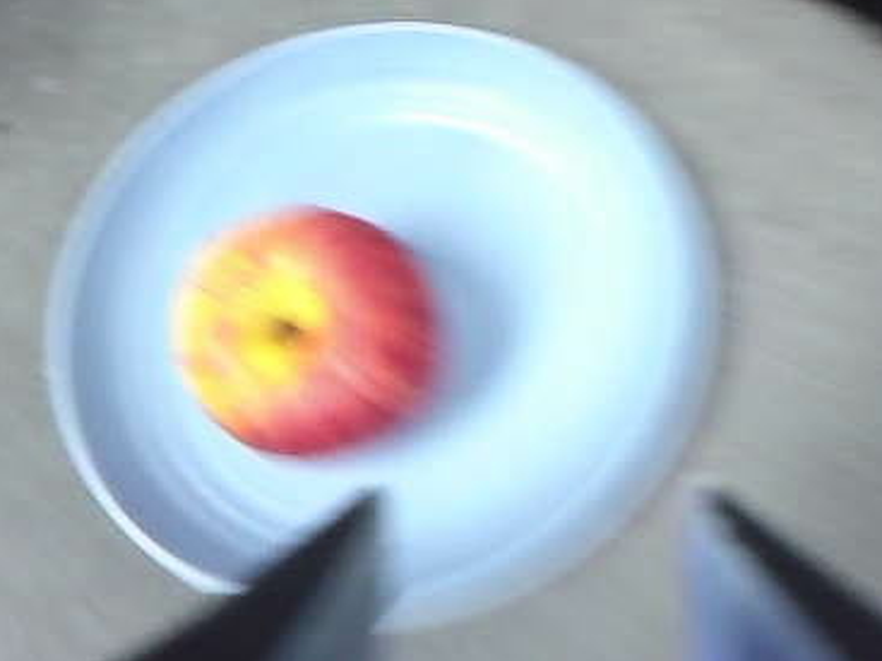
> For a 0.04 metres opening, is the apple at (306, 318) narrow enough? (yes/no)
no
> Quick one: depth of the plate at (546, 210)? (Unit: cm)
around 36.3 centimetres
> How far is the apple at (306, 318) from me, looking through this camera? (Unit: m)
around 0.282 metres
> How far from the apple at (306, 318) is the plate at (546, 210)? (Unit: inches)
around 4.3 inches
